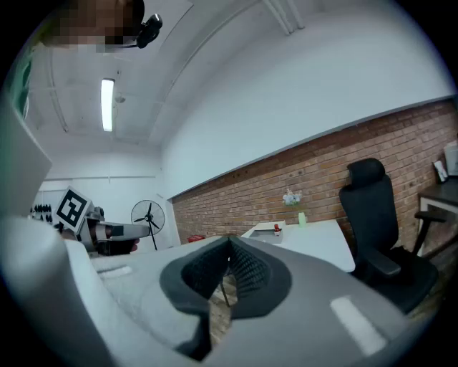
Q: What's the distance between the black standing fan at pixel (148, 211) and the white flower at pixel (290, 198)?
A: Around 104.5 inches
